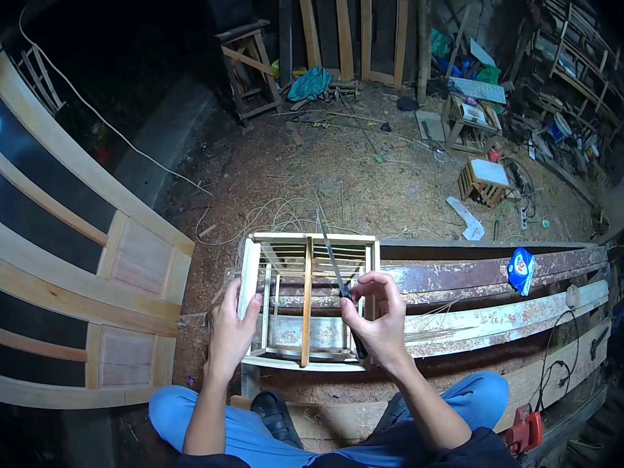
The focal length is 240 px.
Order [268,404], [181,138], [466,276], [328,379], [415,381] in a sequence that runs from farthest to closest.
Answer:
1. [181,138]
2. [328,379]
3. [466,276]
4. [268,404]
5. [415,381]

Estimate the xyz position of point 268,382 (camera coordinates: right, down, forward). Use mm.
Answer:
(-214, 743, 1020)

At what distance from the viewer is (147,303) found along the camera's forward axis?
1.057 metres

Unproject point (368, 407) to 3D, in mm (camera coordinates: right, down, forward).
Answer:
(175, 517, 566)

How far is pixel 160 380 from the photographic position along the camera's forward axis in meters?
0.999

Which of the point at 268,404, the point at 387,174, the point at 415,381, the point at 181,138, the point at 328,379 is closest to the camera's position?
the point at 415,381

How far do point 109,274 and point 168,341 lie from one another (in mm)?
605

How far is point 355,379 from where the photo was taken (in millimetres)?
914

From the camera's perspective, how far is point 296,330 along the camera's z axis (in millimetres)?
668

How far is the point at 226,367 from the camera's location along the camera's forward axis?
28.7 cm

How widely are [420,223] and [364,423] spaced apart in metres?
1.186

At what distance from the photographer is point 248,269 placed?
38.8 cm

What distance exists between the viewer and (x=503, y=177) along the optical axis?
1.141 meters

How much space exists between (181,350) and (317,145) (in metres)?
1.713

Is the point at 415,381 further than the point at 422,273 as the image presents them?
No

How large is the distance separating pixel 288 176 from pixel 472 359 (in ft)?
5.269

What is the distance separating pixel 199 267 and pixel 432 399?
1.478 m

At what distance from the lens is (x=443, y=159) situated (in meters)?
1.590

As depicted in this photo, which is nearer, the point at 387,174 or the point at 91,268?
the point at 91,268

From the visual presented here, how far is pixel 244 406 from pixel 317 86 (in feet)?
7.381

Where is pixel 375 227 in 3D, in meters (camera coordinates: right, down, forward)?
(0.388, -0.040, 1.421)

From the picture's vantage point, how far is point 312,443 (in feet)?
1.750
